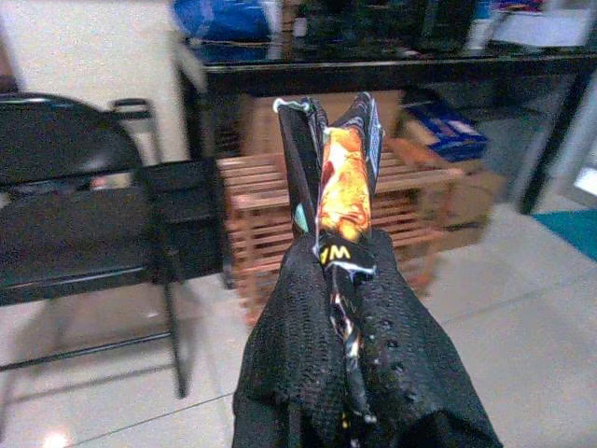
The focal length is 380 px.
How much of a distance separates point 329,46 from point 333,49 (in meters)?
0.030

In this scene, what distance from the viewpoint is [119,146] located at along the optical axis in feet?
2.090

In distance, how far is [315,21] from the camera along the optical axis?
100.8 cm

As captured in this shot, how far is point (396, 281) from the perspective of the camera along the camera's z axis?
0.071m

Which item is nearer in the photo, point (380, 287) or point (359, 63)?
point (380, 287)

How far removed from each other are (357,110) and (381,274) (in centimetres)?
5.4

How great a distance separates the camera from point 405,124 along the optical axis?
4.070 feet

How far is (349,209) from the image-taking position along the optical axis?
3.14 inches

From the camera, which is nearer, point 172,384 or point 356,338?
point 356,338

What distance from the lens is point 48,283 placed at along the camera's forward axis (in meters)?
0.701

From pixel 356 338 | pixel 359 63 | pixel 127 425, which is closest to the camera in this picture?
pixel 356 338

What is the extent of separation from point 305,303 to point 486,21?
4.714 ft

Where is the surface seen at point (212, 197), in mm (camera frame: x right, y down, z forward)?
(-266, -80, 1126)

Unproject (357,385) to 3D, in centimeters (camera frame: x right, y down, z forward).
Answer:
(0.9, 2.6, 6.0)

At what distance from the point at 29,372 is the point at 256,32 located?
45.06 inches

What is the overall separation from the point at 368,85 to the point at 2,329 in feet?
3.965

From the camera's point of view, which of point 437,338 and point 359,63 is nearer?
point 437,338

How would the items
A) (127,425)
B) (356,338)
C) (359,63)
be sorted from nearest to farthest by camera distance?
(356,338)
(127,425)
(359,63)

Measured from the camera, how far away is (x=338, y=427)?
5.6cm

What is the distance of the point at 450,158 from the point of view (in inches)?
47.77

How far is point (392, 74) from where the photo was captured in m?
1.055

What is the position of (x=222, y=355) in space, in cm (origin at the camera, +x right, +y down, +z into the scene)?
(-20.9, 34.6, 99.7)

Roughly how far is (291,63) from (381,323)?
98.1 cm
